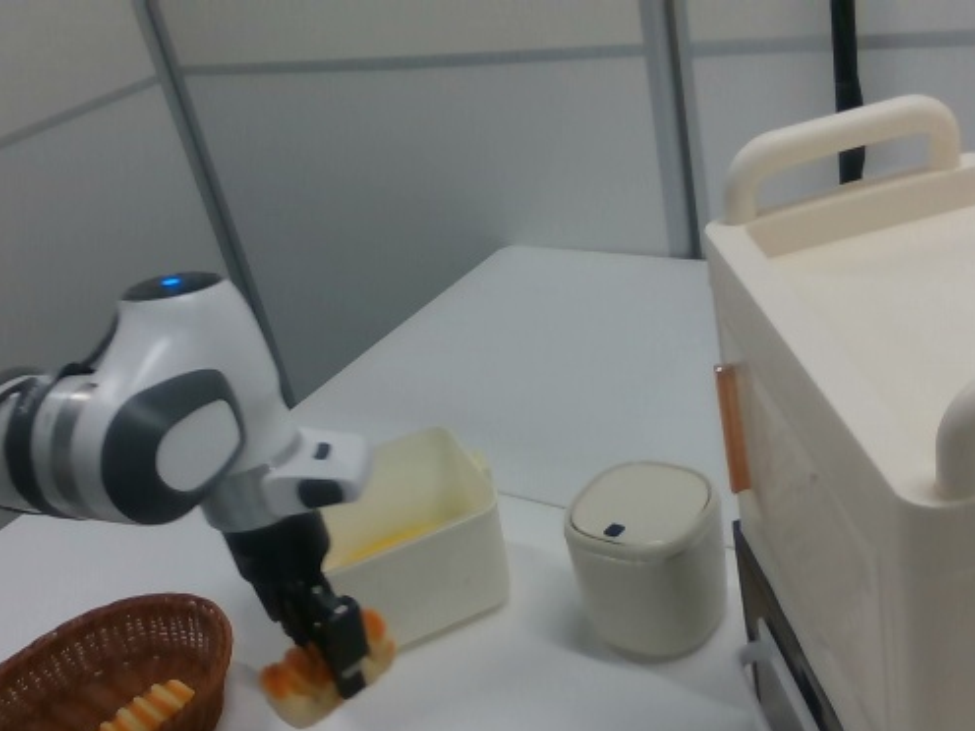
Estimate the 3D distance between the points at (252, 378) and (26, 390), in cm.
14.5
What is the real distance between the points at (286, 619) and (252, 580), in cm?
8.1
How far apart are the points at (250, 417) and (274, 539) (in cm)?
9.9
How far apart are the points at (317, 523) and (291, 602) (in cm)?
6.7
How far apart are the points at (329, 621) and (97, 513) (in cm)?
19.6
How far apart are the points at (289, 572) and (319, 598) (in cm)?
3.1
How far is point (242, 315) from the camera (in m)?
0.798
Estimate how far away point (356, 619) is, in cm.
88.6
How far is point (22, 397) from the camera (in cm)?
77.2
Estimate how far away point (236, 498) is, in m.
0.832
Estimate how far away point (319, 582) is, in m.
0.891
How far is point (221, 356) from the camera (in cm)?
78.2
